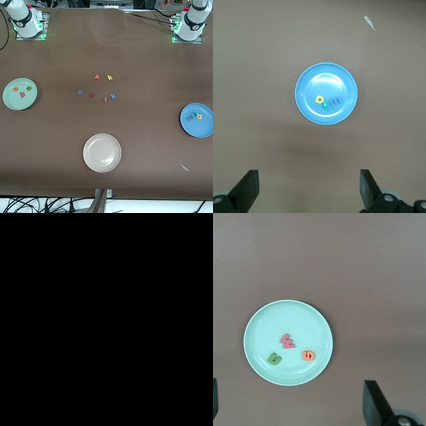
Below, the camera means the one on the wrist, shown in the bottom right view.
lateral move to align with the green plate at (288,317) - left by 3.2 centimetres
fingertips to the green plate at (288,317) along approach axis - 39.8 centimetres
